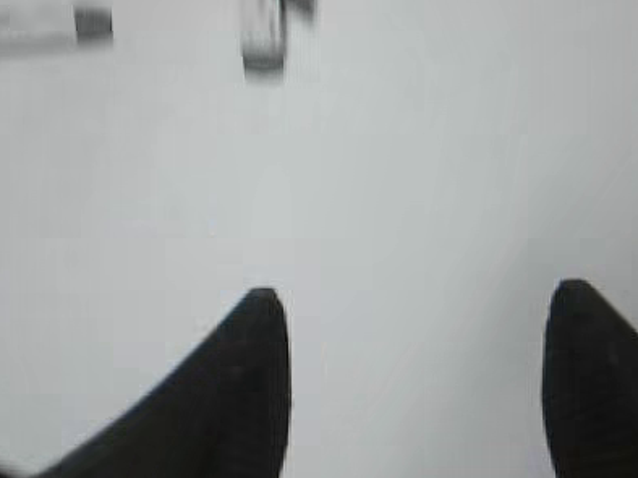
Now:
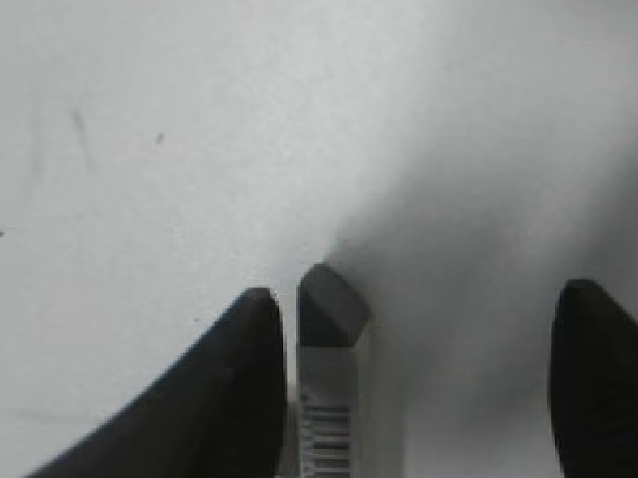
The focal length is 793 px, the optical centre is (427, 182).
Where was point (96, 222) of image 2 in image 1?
out of view
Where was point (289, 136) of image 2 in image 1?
out of view
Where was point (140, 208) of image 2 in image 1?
out of view
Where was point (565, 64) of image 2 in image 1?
out of view
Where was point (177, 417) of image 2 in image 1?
on the gripper
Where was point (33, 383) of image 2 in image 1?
out of view
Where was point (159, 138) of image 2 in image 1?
out of view
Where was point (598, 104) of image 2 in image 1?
out of view
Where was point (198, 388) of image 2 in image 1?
on the gripper
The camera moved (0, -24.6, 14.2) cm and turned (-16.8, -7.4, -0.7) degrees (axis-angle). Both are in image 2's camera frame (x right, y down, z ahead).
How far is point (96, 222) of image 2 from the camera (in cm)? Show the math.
Match in image 1: out of view, so can't triangulate
Estimated depth ~ 13.8 cm
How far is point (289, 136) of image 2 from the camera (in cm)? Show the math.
Match in image 1: out of view, so can't triangulate
Estimated depth ~ 13.2 cm
